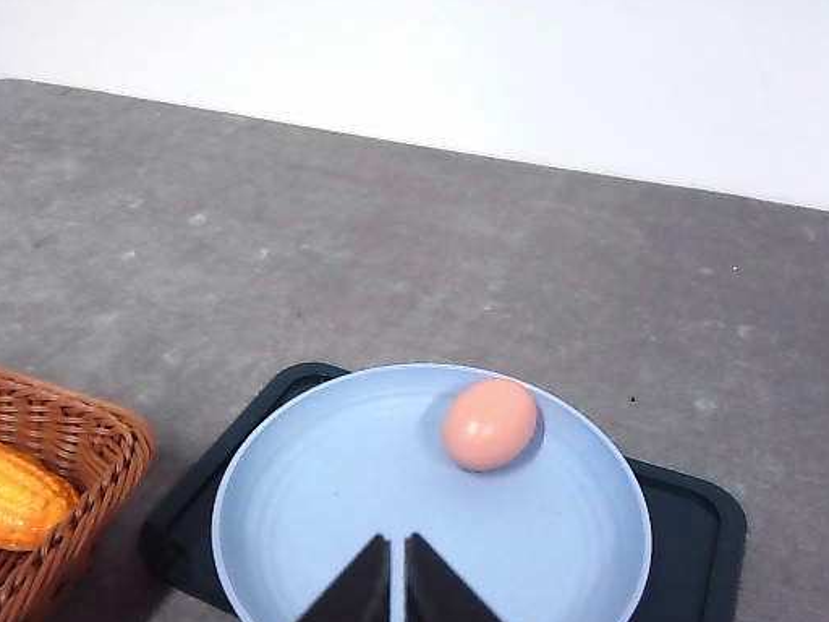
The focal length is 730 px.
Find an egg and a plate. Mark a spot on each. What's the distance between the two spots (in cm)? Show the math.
Egg: pixel (489, 421), depth ≈ 36.4 cm
Plate: pixel (544, 535), depth ≈ 35.4 cm
Offset in the image plane ≈ 6.0 cm
Depth offset = 36.4 − 35.4 = 1.0 cm
Straight-line distance = √(offset in the image plane² + depth offset²) = √(6.0² + 1.0²) = 6.1 cm
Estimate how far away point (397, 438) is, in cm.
40.0
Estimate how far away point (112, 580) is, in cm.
34.8
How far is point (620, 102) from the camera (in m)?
0.619
